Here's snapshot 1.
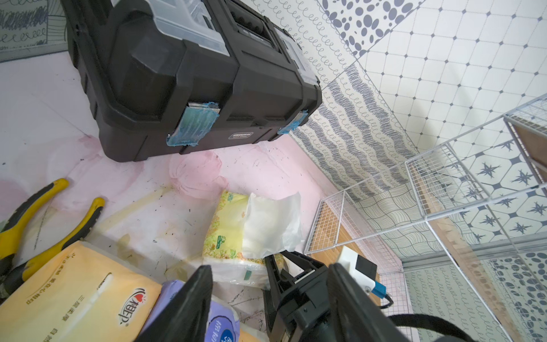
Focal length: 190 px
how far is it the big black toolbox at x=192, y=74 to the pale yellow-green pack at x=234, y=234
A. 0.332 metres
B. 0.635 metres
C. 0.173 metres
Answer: C. 0.173 metres
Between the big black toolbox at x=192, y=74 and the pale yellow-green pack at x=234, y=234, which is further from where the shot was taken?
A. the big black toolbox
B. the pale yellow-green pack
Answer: B. the pale yellow-green pack
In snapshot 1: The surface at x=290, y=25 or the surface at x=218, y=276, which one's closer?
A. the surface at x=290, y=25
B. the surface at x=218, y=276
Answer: B. the surface at x=218, y=276
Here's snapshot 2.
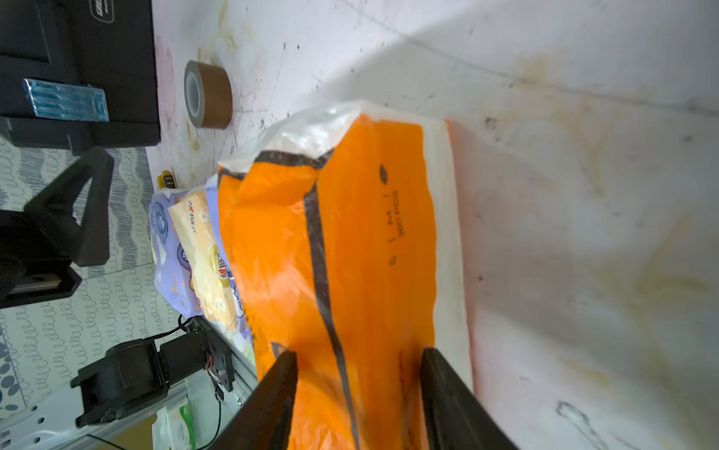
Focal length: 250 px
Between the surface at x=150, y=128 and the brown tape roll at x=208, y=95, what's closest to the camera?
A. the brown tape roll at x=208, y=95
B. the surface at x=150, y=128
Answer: A. the brown tape roll at x=208, y=95
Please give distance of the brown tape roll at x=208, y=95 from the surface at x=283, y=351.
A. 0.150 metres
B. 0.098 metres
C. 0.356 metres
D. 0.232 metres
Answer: D. 0.232 metres
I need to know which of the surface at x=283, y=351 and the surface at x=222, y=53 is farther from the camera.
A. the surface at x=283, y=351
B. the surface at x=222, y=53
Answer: B. the surface at x=222, y=53
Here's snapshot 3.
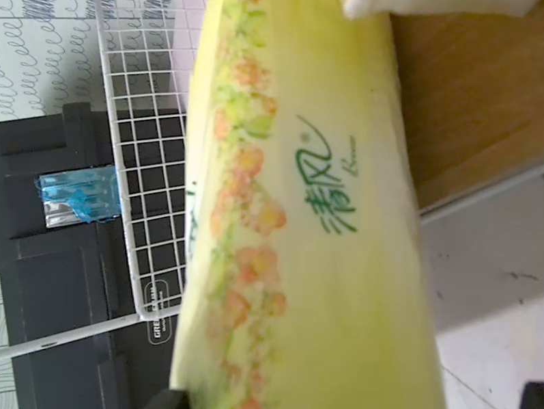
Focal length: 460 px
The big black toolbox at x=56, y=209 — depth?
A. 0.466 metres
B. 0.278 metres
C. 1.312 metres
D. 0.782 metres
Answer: A. 0.466 metres
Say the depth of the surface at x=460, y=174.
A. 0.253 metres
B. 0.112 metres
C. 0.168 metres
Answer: B. 0.112 metres
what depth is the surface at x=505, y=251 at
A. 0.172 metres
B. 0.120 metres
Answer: B. 0.120 metres
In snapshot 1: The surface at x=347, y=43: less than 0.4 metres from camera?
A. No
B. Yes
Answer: A. No
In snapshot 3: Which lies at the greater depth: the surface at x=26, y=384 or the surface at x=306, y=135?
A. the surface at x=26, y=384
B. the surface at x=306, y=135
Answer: A. the surface at x=26, y=384
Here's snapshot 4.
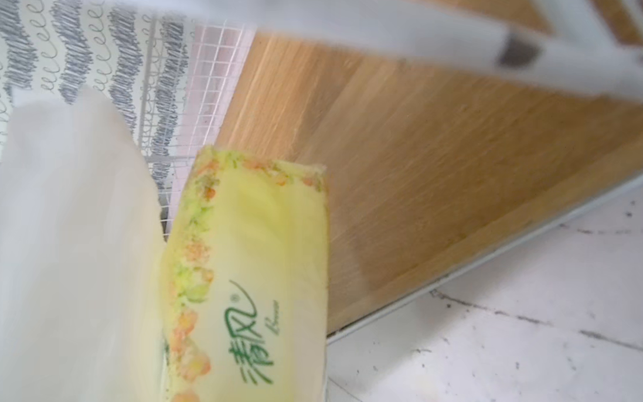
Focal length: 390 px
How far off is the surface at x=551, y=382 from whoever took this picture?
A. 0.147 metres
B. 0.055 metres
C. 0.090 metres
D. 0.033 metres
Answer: A. 0.147 metres
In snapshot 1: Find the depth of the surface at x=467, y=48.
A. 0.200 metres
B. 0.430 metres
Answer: B. 0.430 metres
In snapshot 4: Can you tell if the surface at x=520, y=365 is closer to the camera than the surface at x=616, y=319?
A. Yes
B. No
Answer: B. No
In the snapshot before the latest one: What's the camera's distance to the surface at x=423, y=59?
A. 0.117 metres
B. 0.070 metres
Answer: A. 0.117 metres
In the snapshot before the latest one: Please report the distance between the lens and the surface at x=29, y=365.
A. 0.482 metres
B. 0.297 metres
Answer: A. 0.482 metres
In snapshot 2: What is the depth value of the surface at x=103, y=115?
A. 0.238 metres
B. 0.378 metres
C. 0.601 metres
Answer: B. 0.378 metres
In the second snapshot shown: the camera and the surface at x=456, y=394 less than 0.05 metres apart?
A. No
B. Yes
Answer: A. No
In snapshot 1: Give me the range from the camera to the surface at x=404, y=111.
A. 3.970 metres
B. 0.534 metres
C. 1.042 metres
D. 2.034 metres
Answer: B. 0.534 metres
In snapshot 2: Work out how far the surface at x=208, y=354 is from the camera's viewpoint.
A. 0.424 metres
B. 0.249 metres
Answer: A. 0.424 metres
